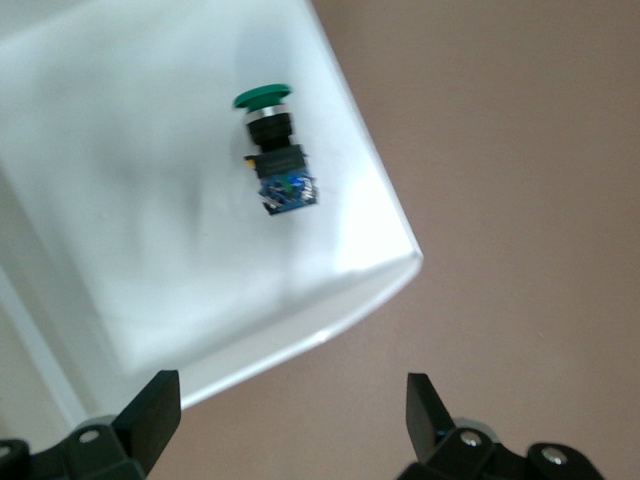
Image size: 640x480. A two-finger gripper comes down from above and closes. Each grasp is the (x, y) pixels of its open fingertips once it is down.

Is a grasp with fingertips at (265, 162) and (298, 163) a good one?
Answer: No

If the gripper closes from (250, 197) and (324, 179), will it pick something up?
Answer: Yes

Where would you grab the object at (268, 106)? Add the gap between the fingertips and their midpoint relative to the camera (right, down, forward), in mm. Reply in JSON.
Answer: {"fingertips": [[234, 165], [316, 143]], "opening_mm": 60, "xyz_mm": [-33, -62, 275]}

